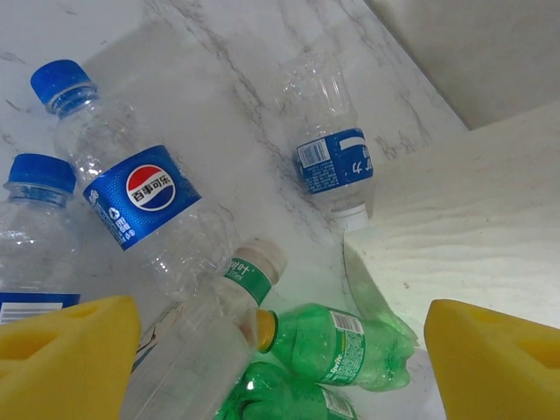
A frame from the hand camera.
Using a camera-centered coordinate system with x forward, y right, z down, where is the green Sprite bottle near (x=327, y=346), in centimetres?
=> [26.0, 3.7, 10.5]
